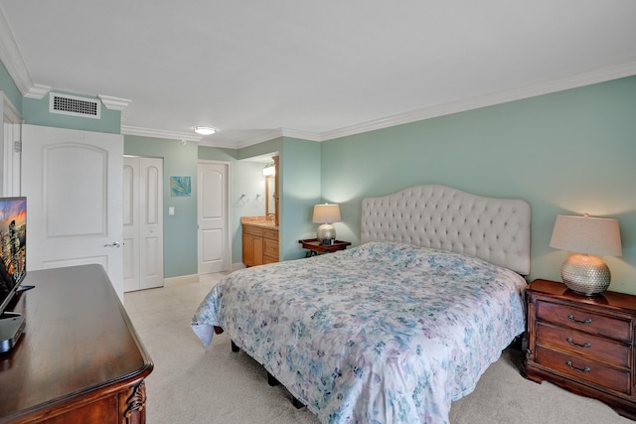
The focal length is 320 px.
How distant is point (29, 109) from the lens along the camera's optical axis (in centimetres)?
288

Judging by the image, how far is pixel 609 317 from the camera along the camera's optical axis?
84.4 inches

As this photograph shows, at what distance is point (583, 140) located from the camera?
8.57ft

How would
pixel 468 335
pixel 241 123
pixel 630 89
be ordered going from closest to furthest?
pixel 468 335 < pixel 630 89 < pixel 241 123

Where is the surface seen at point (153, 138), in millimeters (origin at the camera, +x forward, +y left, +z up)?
(4715, 2413, 1079)

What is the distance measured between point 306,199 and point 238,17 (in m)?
3.24

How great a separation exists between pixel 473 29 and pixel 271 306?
2.19 metres

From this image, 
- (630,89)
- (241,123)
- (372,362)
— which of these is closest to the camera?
(372,362)

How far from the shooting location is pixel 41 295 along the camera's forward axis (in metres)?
1.57

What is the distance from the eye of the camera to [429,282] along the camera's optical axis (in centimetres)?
266

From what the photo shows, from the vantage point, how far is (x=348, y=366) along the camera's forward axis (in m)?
1.61

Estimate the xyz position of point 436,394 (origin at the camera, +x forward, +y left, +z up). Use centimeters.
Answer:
(156, -58, -89)

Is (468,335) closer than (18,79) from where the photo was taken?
Yes

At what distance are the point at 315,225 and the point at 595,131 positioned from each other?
137 inches

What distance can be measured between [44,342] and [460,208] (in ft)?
10.9

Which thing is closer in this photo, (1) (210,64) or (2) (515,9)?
(2) (515,9)

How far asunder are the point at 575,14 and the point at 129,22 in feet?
8.24

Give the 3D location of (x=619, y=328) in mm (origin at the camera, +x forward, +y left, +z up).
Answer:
(2109, -1980, -763)

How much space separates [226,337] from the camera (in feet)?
10.5

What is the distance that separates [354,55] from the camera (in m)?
2.27

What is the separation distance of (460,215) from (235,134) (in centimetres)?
349

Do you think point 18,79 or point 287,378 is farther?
point 18,79

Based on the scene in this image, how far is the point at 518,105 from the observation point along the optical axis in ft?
9.73
